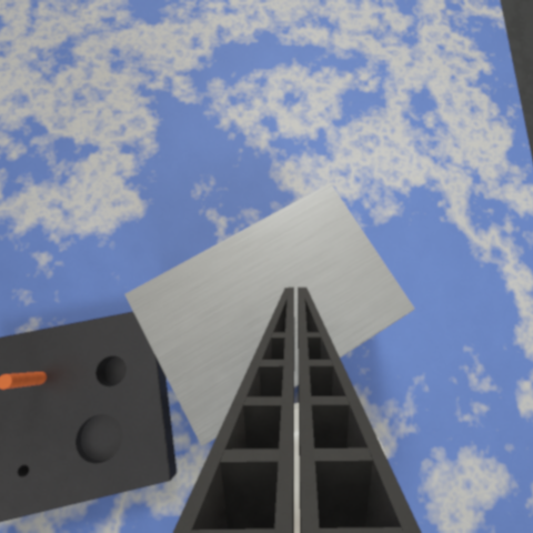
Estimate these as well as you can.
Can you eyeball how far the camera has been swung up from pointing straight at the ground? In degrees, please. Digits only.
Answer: 14
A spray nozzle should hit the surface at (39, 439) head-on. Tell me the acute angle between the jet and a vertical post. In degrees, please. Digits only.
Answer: 0
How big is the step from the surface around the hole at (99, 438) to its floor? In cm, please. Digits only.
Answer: 0.5
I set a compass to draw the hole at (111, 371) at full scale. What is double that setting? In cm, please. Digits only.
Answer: 1.7
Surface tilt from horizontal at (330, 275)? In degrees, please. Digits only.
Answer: 0
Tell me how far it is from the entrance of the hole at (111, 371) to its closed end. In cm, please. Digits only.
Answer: 1.1
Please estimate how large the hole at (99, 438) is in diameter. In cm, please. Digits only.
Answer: 2.5
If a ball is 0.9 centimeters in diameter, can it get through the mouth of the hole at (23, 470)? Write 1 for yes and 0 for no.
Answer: 0
